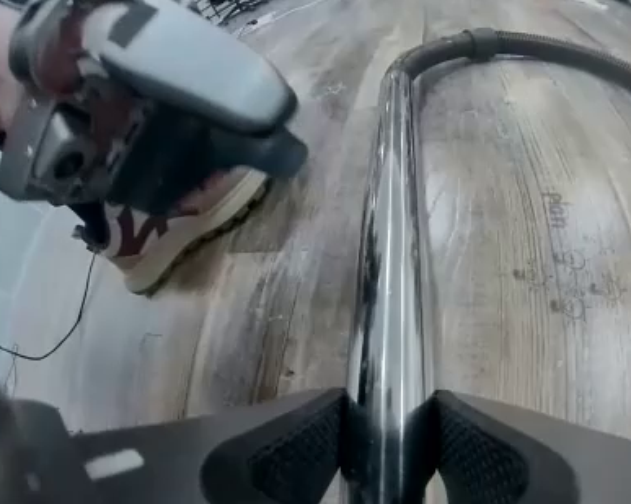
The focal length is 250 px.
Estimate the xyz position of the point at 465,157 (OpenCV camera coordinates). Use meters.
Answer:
(0.151, -0.106, 0.223)

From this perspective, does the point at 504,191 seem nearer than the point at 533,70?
Yes

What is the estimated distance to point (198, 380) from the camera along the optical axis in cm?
25.5

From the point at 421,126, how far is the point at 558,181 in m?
0.170

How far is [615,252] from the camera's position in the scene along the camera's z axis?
4.25 inches

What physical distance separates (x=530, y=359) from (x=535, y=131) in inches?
9.89

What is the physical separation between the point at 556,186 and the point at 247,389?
0.352 m

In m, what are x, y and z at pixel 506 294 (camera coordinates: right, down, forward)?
(0.143, 0.031, 0.148)

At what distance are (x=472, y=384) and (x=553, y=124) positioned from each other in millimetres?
303

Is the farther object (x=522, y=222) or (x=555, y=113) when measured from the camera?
(x=555, y=113)

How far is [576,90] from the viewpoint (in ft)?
0.616

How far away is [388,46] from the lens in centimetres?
42.2

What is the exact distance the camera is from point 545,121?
19.3cm

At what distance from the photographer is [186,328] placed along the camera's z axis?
0.971 feet

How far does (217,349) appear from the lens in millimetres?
256

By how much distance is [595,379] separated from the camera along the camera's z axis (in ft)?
0.278

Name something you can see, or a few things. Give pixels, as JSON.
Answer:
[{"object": "shiny chrome vacuum tube", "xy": [390, 273]}]

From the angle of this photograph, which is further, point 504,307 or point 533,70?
point 533,70
